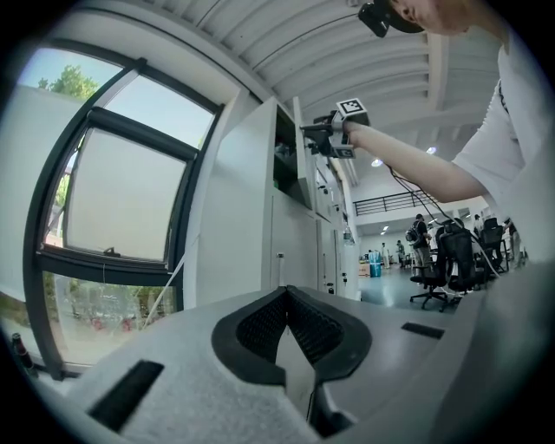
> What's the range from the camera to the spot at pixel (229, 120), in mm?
Approx. 756 mm.
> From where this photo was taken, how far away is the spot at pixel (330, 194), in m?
Approx. 0.838 m.
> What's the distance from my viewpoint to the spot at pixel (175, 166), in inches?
Approx. 30.3 in.
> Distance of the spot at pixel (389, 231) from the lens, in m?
Approx. 5.062 m.
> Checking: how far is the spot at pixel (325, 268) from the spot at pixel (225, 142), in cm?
Approx. 82.3 cm.
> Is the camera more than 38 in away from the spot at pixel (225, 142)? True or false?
False.
